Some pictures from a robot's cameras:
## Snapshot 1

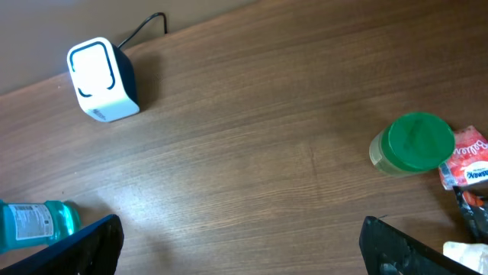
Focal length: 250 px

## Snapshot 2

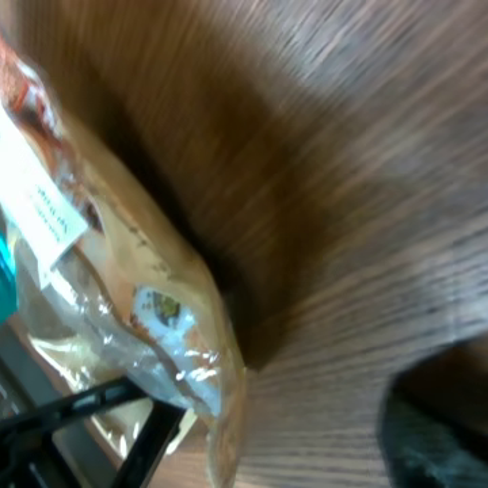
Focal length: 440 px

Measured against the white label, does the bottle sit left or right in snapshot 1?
Right.
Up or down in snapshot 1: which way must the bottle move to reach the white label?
Down.
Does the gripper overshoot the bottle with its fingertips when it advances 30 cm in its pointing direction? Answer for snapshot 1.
Yes.
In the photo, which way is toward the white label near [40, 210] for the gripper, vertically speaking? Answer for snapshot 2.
Up.
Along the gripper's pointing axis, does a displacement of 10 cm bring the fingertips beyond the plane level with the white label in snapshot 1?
No.
